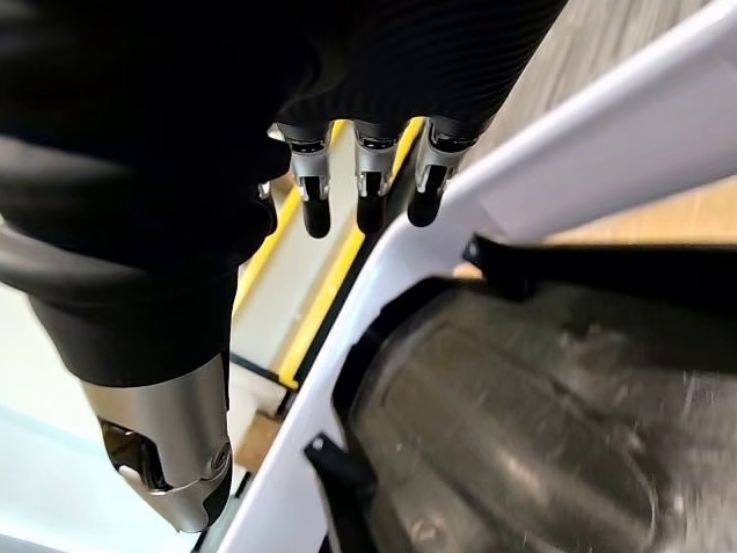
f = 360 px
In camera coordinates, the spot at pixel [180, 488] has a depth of 8.4 centimetres.
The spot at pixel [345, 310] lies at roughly 36.0 centimetres from the camera.
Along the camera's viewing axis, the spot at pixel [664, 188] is 22.7 centimetres out.
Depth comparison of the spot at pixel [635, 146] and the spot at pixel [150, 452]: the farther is the spot at pixel [635, 146].
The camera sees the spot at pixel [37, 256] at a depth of 4.9 centimetres.
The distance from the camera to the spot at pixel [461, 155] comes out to 14.4 centimetres.
